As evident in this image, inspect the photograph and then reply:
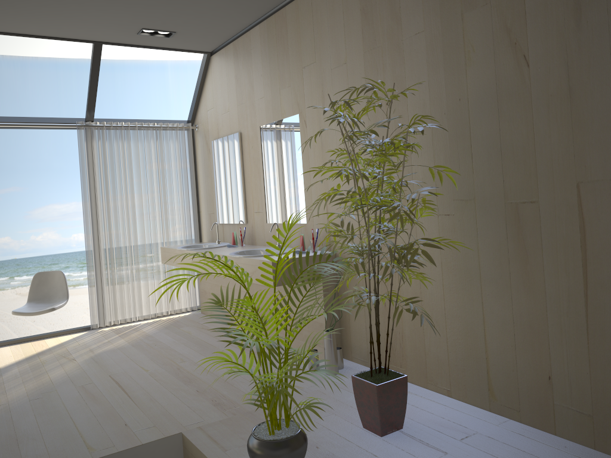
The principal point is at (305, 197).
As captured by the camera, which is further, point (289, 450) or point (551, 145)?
point (551, 145)

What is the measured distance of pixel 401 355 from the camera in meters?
3.31

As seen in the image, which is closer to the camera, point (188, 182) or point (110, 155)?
point (110, 155)

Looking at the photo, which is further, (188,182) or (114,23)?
(188,182)

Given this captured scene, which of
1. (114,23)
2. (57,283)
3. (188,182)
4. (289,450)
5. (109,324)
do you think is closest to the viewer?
(289,450)

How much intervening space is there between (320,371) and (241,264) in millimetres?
1793

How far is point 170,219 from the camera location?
18.9 feet

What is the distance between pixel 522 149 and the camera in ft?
8.25

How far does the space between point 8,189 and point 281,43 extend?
1238 cm

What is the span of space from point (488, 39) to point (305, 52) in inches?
66.0

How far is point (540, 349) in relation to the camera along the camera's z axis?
249 centimetres

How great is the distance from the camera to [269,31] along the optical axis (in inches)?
175

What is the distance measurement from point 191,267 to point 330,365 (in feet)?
9.10

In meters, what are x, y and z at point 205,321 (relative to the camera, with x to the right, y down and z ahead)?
(-1.02, 1.26, 5.39)

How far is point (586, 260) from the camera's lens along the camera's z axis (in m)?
2.29

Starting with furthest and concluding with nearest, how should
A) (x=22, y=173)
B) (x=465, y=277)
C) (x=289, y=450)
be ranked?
1. (x=22, y=173)
2. (x=465, y=277)
3. (x=289, y=450)

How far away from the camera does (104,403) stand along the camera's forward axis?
327cm

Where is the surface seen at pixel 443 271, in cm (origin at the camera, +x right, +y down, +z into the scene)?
(78, 42, 298)

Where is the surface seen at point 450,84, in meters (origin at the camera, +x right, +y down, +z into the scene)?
(0.78, -0.61, 2.86)

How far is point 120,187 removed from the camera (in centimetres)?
546

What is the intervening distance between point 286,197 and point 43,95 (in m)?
12.6

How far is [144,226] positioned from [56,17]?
7.38ft

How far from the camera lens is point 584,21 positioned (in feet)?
7.32
